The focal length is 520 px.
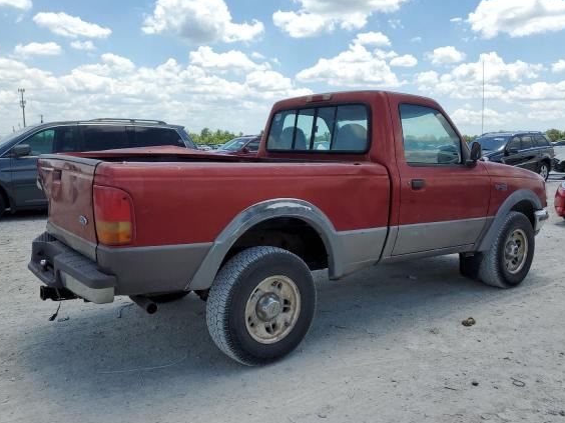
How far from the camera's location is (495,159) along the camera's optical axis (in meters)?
15.5

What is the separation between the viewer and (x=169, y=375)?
3.30 meters

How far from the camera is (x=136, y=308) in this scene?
4.47 m

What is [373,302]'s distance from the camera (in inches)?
189

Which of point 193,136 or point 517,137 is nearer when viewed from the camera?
point 517,137

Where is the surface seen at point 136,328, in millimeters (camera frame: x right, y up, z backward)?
(-1146, -922, -4064)

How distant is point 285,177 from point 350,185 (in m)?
0.59

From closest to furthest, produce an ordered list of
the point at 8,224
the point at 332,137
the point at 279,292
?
1. the point at 279,292
2. the point at 332,137
3. the point at 8,224

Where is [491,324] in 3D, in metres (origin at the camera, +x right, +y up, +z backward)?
(1.68, -0.91, -4.22)

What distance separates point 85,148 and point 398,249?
273 inches

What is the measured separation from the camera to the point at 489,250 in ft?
16.5

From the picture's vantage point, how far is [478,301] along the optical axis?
483 cm

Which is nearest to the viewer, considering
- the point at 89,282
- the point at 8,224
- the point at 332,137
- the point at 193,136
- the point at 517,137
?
the point at 89,282

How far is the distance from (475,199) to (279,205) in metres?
2.27

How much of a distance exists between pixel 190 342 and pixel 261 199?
1.29 metres

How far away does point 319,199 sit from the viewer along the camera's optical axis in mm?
3591

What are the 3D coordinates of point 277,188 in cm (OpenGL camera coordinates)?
(-3, 15, -336)

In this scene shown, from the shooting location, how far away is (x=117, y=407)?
2898 millimetres

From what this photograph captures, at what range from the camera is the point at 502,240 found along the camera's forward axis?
5.05 m

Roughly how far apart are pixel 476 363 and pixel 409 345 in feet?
1.58

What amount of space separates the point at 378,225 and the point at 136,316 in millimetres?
2118

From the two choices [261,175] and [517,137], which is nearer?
[261,175]

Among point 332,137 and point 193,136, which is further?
point 193,136
